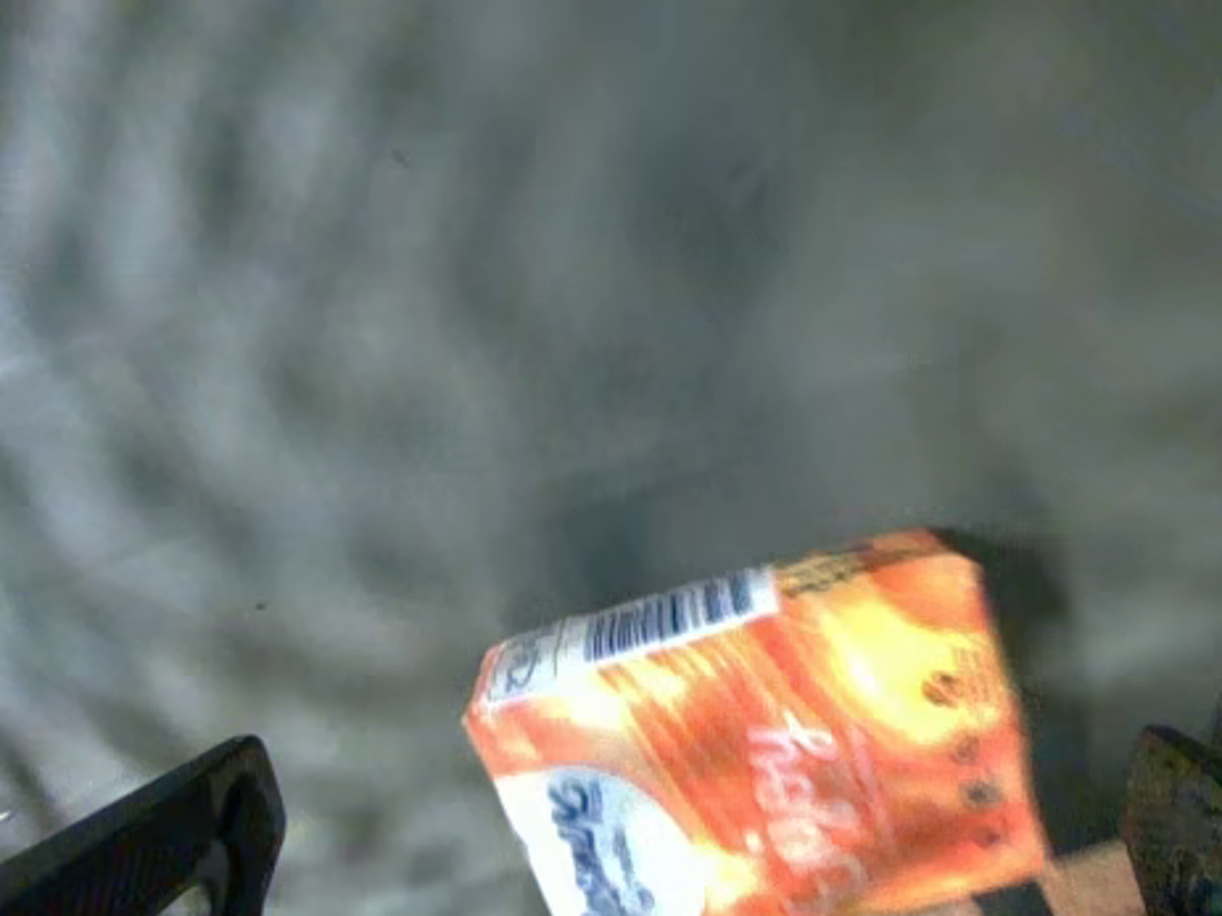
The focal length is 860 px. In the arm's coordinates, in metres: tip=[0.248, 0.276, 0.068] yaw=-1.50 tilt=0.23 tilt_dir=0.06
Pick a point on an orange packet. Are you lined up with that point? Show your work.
Orange packet: at (758, 753)
Where the gripper would land: (699, 713)
Offset right in the picture: about 0.008 m
Offset up in the picture: about -0.006 m
Picture right, in the arm's axes = (cos(yaw), sin(yaw)) = (cos(-1.50), sin(-1.50)) = (0.071, -0.997)
Picture up, in the arm's axes = (-sin(yaw), cos(yaw)) = (0.997, 0.071)
Move = offset right * picture right + offset up * picture up = 0.008 * (0.071, -0.997) + (-0.006) * (0.997, 0.071) = (-0.005, -0.008) m
Target = tip + move = (0.248, 0.276) + (-0.005, -0.008) = (0.243, 0.268) m
Length of the move = sqrt((-0.005)^2 + (-0.008)^2) = 0.009 m
Lined up (within 0.02 m)? 0.009 < 0.02, so yes
